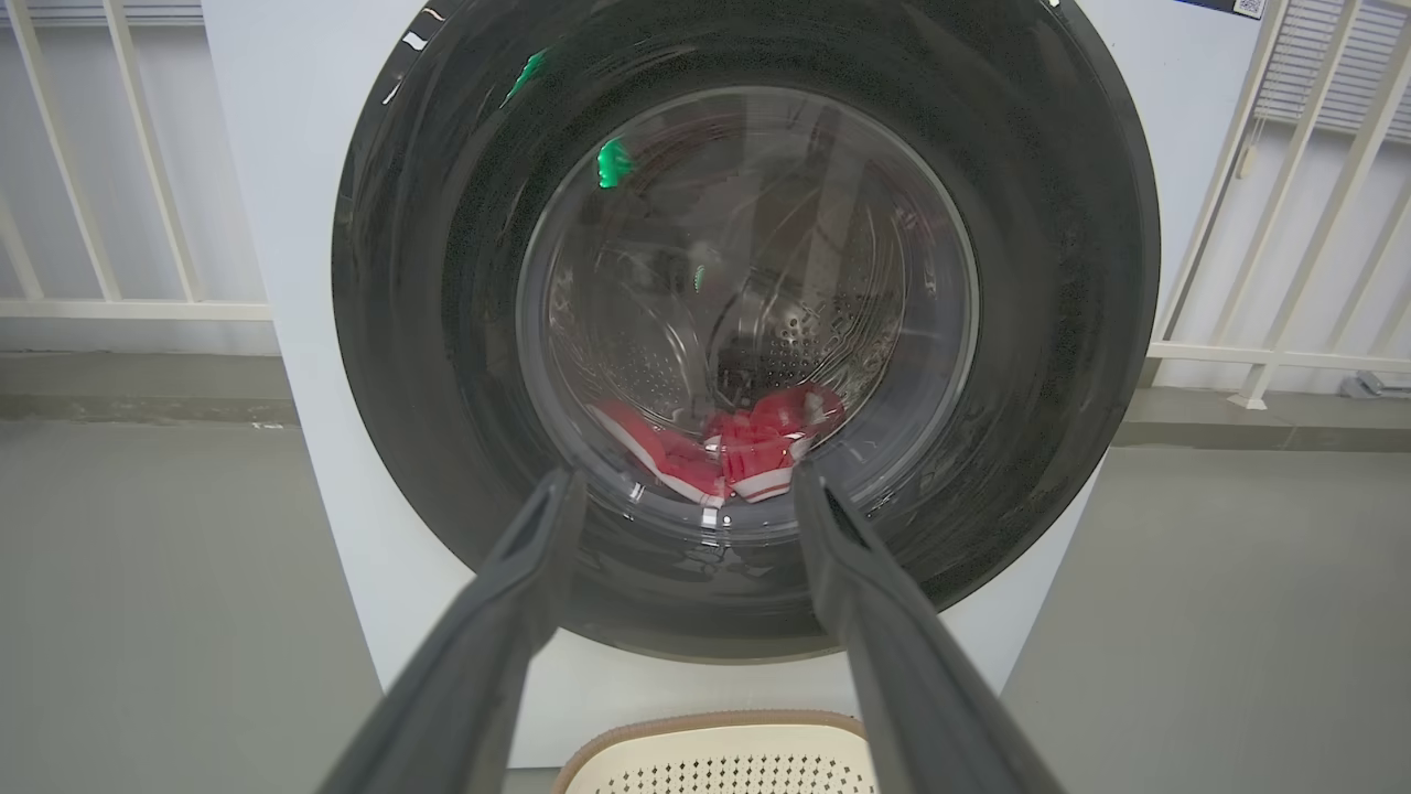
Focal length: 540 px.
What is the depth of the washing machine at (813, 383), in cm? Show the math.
Actual size ≈ 48.4 cm
Opposite edges: (291, 383), (1135, 383)
Size in the image = 1135 - 291 = 844 px
Distance from the camera = focal length · actual size / size in the image = 540 · 48.4 / 844 = 31.0 cm
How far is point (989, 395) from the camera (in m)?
0.329
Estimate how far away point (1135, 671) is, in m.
0.644
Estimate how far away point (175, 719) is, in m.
0.488
